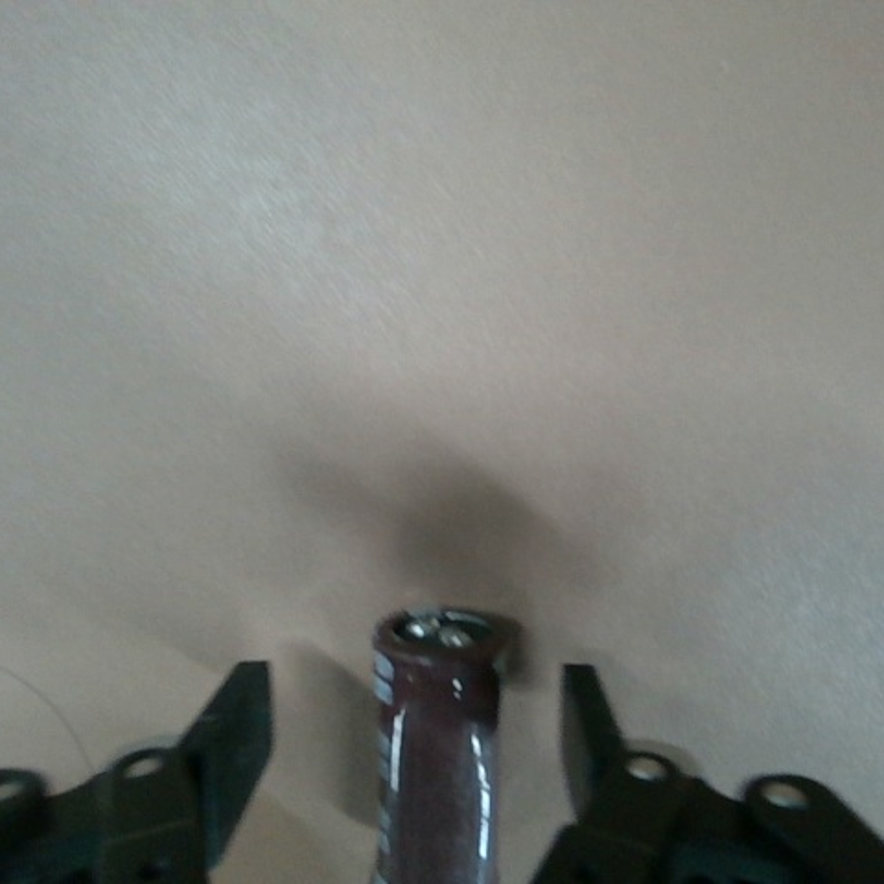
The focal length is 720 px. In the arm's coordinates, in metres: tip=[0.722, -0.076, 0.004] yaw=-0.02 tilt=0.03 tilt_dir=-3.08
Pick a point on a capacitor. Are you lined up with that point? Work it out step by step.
Capacitor: pixel (437, 744)
Spot straight below the gripper: (414, 719)
Gap right in the image ≈ 0.007 m
Gap up in the image ≈ 0.006 m, ignoring height (the point only appears below the landing spot because of the viewpoint)
Image right, in the arm's axes = (cos(yaw), sin(yaw)) = (cos(-0.02), sin(-0.02)) = (1.000, -0.020)
Image up, in the arm's axes = (-sin(yaw), cos(yaw)) = (0.020, 1.000)
Move = gap right × image right + gap up × image up = 0.007 × (1.000, -0.020) + 0.006 × (0.020, 1.000) = (0.007, 0.006) m
Goal = tip + move = (0.722, -0.076) + (0.007, 0.006) = (0.729, -0.070) m
Length of the move = √(0.007² + 0.006²) = 0.009 m
Lined up (within 0.02 m)? 0.009 < 0.02, so yes
